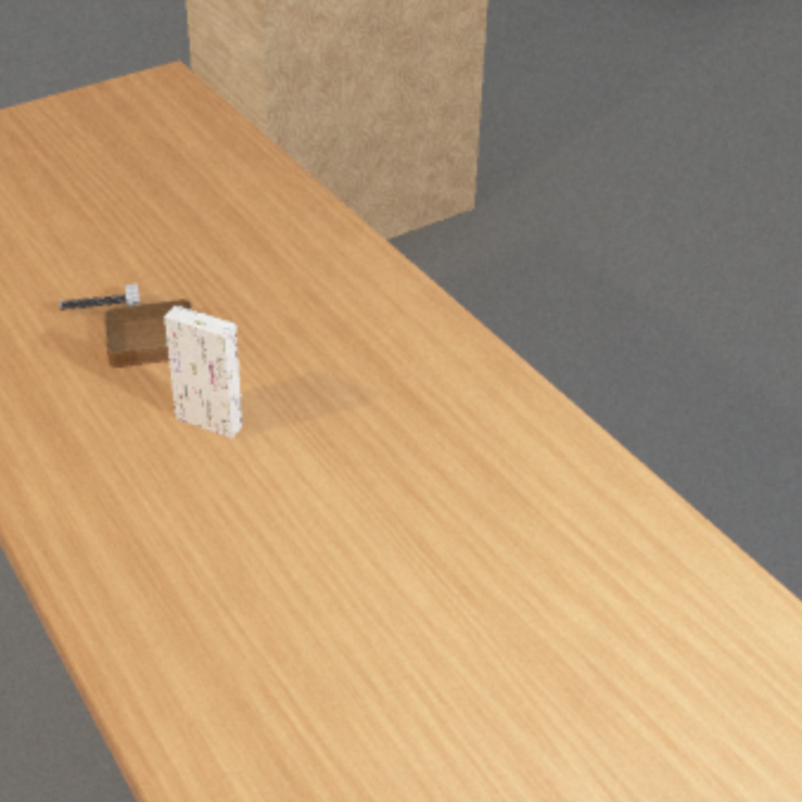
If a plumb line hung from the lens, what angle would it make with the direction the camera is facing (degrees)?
49 deg.

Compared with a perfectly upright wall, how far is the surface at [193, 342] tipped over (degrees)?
0 deg.

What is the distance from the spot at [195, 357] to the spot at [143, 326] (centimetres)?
18.6 centimetres.

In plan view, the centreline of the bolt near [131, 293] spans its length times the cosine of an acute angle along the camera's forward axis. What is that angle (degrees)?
77 deg.

